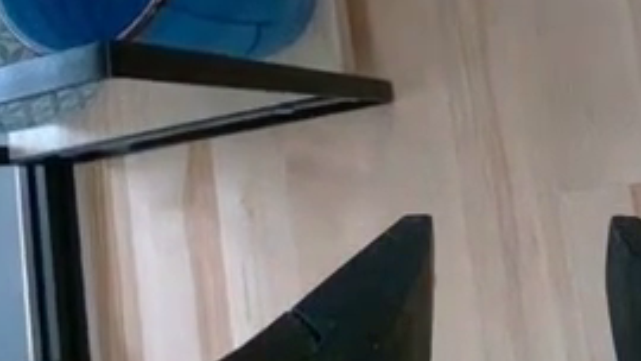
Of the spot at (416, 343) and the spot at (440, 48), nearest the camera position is the spot at (416, 343).
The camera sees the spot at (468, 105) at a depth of 346mm.
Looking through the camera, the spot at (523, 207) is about 333mm away.
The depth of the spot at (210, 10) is 267mm.
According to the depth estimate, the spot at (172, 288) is 432mm from the camera.
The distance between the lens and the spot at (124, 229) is 448mm.
